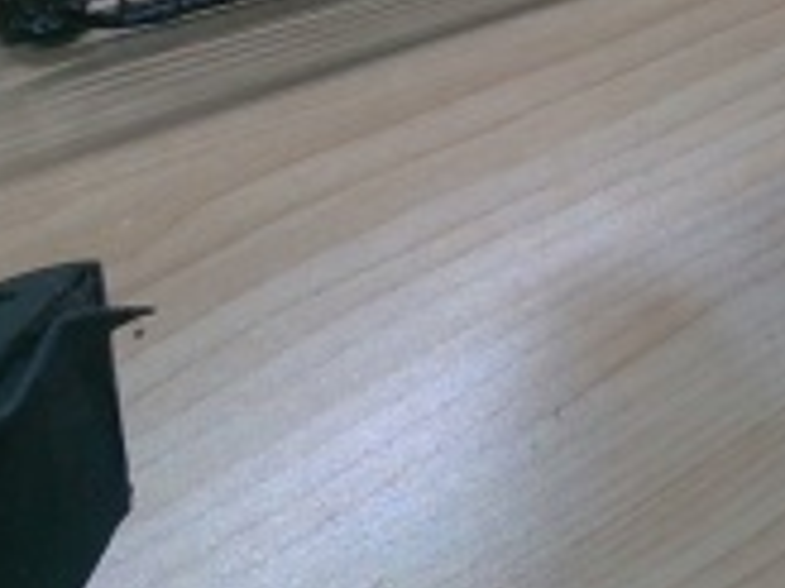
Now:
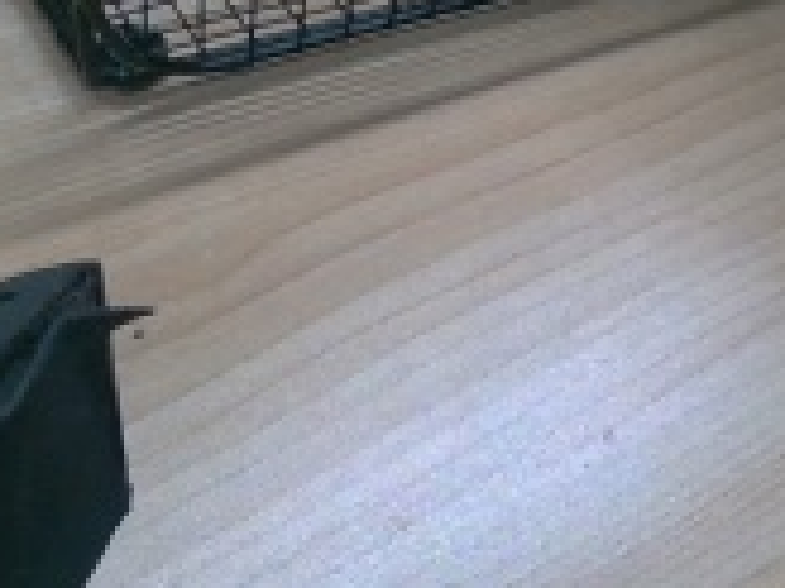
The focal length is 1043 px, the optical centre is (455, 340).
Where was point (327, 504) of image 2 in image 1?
[249, 494]
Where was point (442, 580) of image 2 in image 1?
[372, 575]
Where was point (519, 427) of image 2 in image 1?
[461, 407]
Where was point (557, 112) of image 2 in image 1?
[513, 64]
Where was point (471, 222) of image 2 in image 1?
[415, 184]
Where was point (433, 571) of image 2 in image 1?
[362, 565]
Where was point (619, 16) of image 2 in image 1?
out of view
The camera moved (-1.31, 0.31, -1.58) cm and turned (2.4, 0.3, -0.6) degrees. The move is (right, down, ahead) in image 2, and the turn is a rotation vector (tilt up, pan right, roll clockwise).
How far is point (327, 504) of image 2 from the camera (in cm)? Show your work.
In image 1: (249, 494)
Lens distortion: small
With the camera's turn undone = (249, 494) rotated by (-2.4, -0.3, 0.6) degrees = (240, 537)
Disparity in x = 240 - 327 = -87 px
Pixels from centre = 240 - 455 = -215 px
Depth = (focal length * move right - pixels from centre * move ahead) / disparity = (1043 * (-1.31) - (-215) * (-1.58)) / (-87) = (-1366.33 - 339.7) / (-87) = -1706.03 / (-87) = 19.6 cm
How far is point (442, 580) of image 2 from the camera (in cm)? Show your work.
In image 1: (372, 575)
Lens distortion: small
With the camera's turn undone = (372, 575) rotated by (-2.4, -0.3, 0.6) degrees = (363, 621)
Disparity in x = 363 - 442 = -79 px
Pixels from centre = 363 - 455 = -92 px
Depth = (focal length * move right - pixels from centre * move ahead) / disparity = (1043 * (-1.31) - (-92) * (-1.58)) / (-79) = (-1366.33 - 145.36) / (-79) = -1511.69 / (-79) = 19.1 cm
